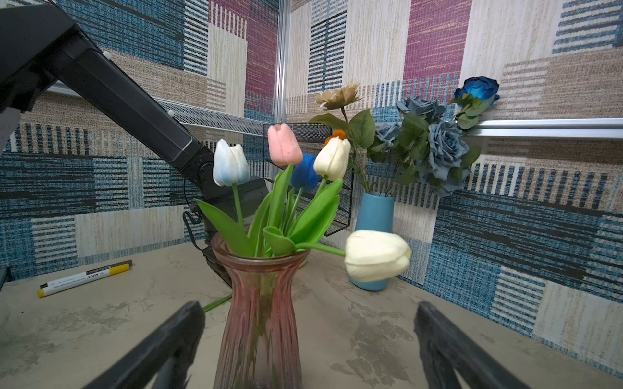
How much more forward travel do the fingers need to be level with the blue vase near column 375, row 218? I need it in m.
0.361 m

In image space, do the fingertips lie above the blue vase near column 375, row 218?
no

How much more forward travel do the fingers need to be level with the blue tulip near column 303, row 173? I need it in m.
0.189 m

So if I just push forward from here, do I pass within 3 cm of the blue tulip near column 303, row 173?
yes

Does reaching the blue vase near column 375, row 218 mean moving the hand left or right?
right

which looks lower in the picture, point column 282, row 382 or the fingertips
point column 282, row 382

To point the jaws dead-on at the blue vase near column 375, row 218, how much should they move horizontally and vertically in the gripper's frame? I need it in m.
right by 0.159 m; down by 0.190 m

